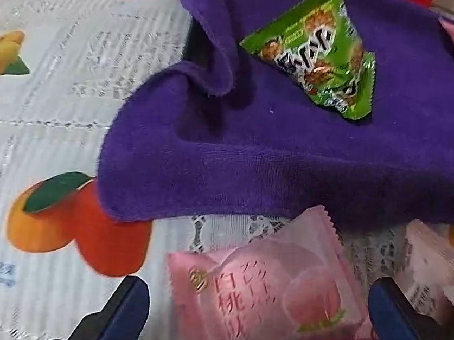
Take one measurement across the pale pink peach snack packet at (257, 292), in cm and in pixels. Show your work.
True span ≈ 7.5 cm
Edges: (178, 318), (349, 262)
Apparent span = √((349 - 178)² + (318 - 262)²) = 180 px
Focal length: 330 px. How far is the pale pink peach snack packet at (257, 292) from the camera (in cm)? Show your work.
Distance from the camera = focal length · true span / apparent span = 330 · 7.5 / 180 = 13.8 cm
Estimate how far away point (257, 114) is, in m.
0.192
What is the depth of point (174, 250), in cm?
14.8
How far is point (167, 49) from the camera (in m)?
0.216
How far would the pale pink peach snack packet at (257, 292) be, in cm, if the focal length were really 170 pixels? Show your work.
Distance from the camera = focal length · true span / apparent span = 170 · 7.5 / 180 = 7.1 cm
